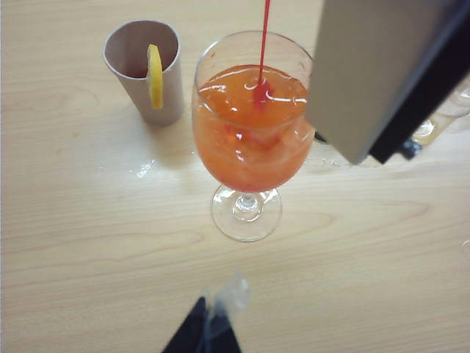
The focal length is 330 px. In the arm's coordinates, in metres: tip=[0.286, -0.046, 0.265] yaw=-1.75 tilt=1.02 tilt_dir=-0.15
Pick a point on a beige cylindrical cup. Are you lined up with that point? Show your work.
Beige cylindrical cup: at (125, 51)
Going straight down, the gripper lands at: (237, 348)
Offset right in the picture ≈ -0.120 m
Offset up in the picture ≈ 0.264 m
Picture right, in the arm's axes = (cos(yaw), sin(yaw)) = (cos(-1.75), sin(-1.75)) = (-0.178, -0.984)
Picture up, in the arm's axes = (-sin(yaw), cos(yaw)) = (0.984, -0.178)
Move = offset right * picture right + offset up * picture up = -0.120 * (-0.178, -0.984) + 0.264 * (0.984, -0.178) = (0.281, 0.071) m
Goal = tip + move = (0.286, -0.046) + (0.281, 0.071) = (0.567, 0.025) m
Distance to move = sqrt(0.281^2 + 0.071^2) = 0.290 m
Lined up (within 0.02 m)? 0.290 >= 0.02, so no
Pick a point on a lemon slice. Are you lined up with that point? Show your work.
Lemon slice: at (154, 62)
Going straight down, the gripper lands at: (237, 348)
Offset right in the picture ≈ -0.069 m
Offset up in the picture ≈ 0.202 m
Picture right, in the arm's axes = (cos(yaw), sin(yaw)) = (cos(-1.75), sin(-1.75)) = (-0.178, -0.984)
Picture up, in the arm's axes = (-sin(yaw), cos(yaw)) = (0.984, -0.178)
Move = offset right * picture right + offset up * picture up = -0.069 * (-0.178, -0.984) + 0.202 * (0.984, -0.178) = (0.211, 0.032) m
Goal = tip + move = (0.286, -0.046) + (0.211, 0.032) = (0.497, -0.014) m
Distance to move = sqrt(0.211^2 + 0.032^2) = 0.213 m
Lined up (within 0.02 m)? 0.213 >= 0.02, so no
